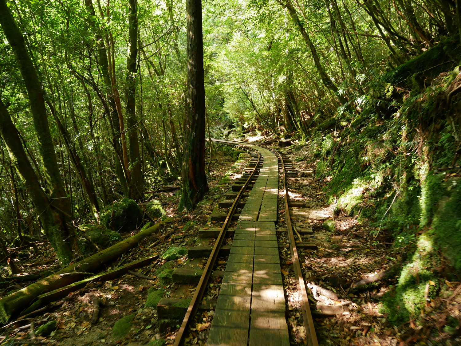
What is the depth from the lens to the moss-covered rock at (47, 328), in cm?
292.0
